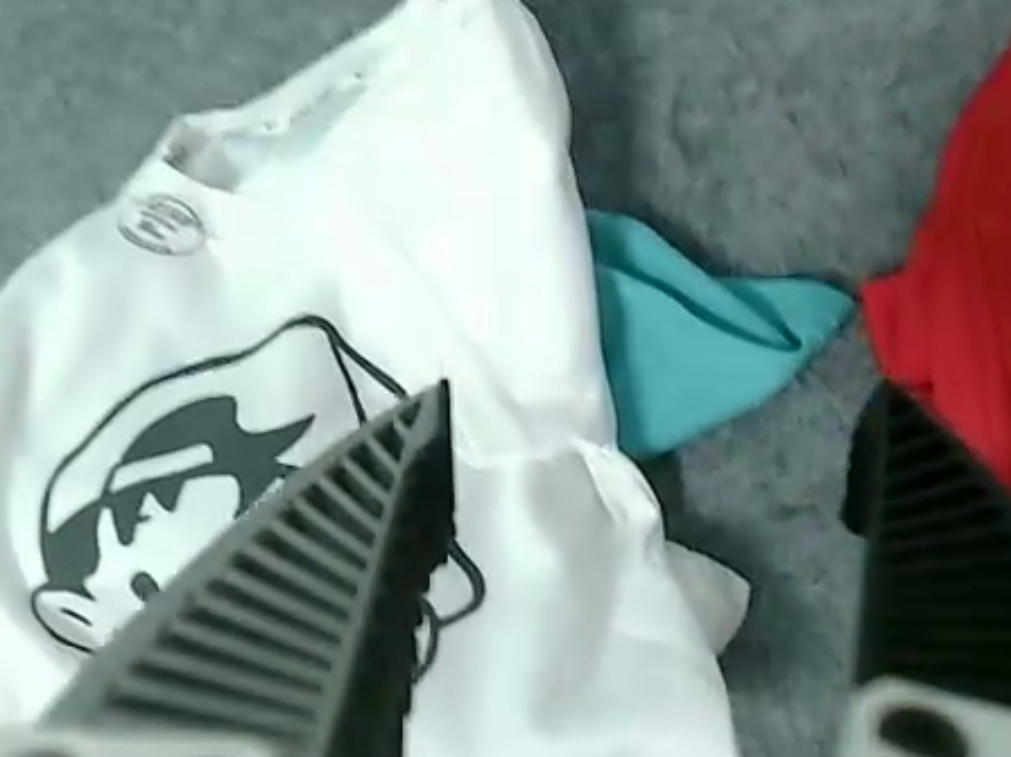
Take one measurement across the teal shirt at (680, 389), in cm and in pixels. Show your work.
Physical size ≈ 5.7 cm
Endpoints: (659, 454), (718, 274)
Apparent size = sqrt((718 - 659)^2 + (454 - 274)^2) = 189 px
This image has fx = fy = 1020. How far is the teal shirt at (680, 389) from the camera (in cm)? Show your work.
Depth = focal length * physical size / apparent size = 1020 * 5.7 / 189 = 30.8 cm
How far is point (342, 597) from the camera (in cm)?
9.3
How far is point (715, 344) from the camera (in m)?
0.298
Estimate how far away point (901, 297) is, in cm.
29.3
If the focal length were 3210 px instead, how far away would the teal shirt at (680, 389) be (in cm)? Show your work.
Depth = focal length * physical size / apparent size = 3210 * 5.7 / 189 = 96.8 cm
